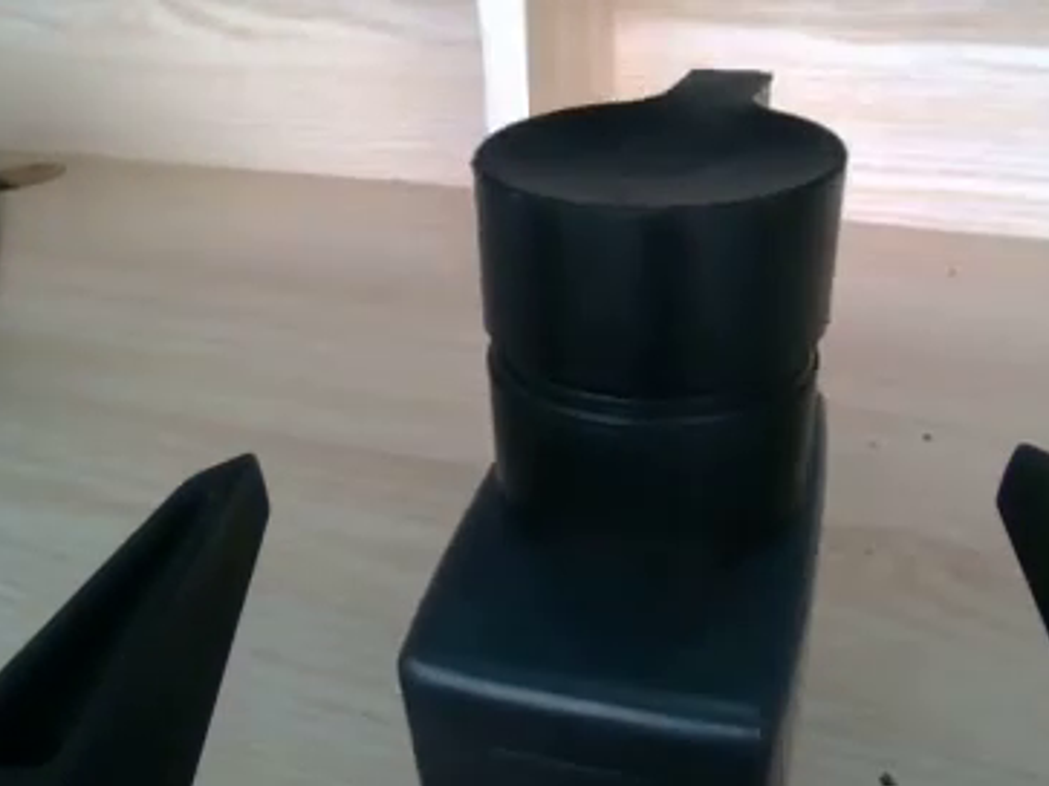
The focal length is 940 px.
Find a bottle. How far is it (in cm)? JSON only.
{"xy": [605, 648], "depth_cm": 8.0}
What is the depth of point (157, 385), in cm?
32.8
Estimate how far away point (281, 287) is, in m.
0.39
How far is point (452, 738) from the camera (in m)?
0.08
